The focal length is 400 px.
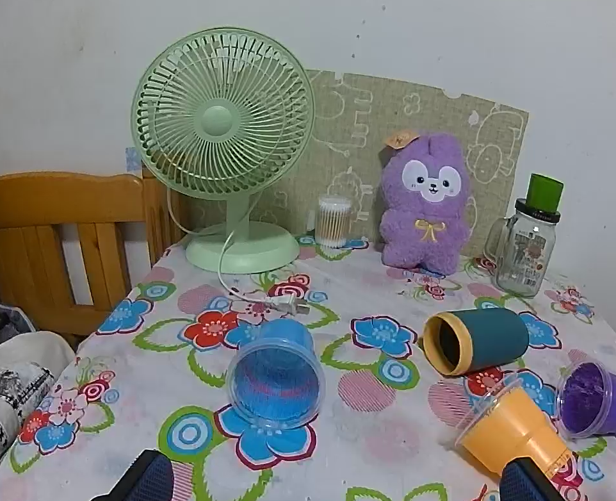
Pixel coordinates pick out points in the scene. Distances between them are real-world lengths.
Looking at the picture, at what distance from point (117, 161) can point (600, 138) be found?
87.9 centimetres

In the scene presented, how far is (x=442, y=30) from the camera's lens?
0.541 m

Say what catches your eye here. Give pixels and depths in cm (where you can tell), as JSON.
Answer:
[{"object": "green fan", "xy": [228, 150], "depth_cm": 44.1}, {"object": "cotton swab jar", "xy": [334, 221], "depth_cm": 62.6}, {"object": "purple cup", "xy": [600, 400]}, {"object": "orange cup", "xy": [513, 435], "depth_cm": 22.4}, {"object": "wooden chair", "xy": [62, 240], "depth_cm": 72.0}, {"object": "purple plush toy", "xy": [424, 202], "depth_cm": 55.7}]

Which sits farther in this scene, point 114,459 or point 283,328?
point 283,328

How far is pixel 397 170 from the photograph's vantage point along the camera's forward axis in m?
0.580

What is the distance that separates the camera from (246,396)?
11.97 inches

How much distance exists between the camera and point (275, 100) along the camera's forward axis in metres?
0.430

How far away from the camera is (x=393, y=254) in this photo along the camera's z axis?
58.4cm

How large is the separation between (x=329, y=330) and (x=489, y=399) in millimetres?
185

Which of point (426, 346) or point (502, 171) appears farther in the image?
point (502, 171)

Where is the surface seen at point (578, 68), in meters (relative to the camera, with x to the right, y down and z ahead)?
(0.454, -0.355, 0.523)

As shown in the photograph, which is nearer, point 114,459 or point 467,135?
point 114,459

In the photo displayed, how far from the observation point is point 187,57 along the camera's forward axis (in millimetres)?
401

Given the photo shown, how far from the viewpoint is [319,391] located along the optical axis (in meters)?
0.284

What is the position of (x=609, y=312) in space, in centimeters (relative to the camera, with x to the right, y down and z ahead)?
(66.4, 10.0, 67.9)

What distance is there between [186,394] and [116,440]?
77mm

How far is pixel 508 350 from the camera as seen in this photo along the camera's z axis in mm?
359

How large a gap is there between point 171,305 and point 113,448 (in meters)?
0.217
